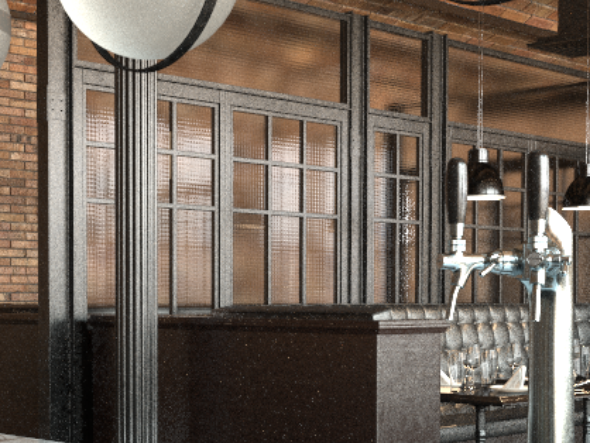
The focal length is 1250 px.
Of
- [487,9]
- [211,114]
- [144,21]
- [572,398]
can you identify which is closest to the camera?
[572,398]

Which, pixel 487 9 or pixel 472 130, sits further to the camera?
pixel 487 9

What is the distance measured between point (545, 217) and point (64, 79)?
17.6ft

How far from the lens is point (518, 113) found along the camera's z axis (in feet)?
31.8

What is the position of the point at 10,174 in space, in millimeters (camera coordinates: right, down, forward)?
(-2330, -385, 10263)

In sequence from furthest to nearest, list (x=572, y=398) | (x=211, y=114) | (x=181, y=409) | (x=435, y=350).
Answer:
1. (x=211, y=114)
2. (x=181, y=409)
3. (x=435, y=350)
4. (x=572, y=398)

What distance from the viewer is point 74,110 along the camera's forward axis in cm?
660

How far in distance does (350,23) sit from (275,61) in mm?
733

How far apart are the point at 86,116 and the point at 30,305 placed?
52.8 inches

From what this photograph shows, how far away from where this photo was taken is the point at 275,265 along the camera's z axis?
7713 millimetres

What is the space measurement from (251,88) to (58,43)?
1.42 m

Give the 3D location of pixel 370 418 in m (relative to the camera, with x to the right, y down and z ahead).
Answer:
(0.31, 0.82, 5.17)

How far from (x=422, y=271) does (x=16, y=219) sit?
140 inches

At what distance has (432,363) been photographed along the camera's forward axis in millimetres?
5429

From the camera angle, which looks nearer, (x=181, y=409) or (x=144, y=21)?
(x=144, y=21)

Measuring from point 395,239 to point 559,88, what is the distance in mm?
2405

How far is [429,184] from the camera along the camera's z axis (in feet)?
28.9

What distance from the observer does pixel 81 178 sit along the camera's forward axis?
21.8 ft

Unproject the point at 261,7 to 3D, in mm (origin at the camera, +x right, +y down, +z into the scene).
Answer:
(-204, -1280, 7712)

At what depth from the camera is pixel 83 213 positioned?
664 cm

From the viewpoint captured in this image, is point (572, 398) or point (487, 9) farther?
point (487, 9)

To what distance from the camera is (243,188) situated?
24.7 ft

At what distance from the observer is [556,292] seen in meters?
1.61
